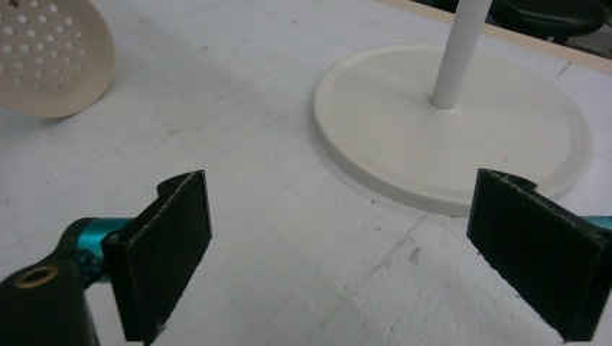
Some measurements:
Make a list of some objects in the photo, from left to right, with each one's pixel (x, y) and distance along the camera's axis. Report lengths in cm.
1. beige perforated skimmer: [57, 56]; 25.9 cm
2. white round stand: [376, 117]; 23.7 cm

